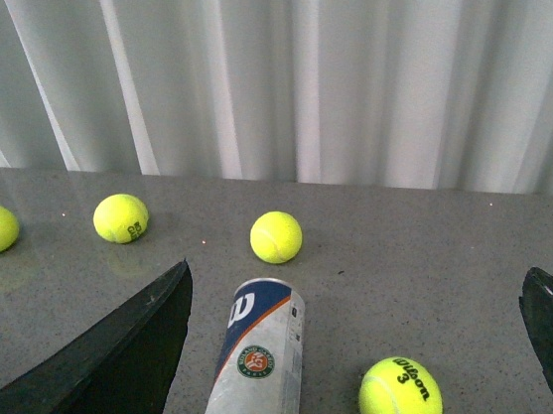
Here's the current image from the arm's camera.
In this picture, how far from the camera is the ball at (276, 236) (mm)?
500mm.

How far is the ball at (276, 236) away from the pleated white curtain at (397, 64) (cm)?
33.2cm.

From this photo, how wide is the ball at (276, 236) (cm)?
6.8cm.

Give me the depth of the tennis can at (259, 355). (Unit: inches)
12.9in.

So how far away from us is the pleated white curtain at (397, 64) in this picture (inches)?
24.3in.

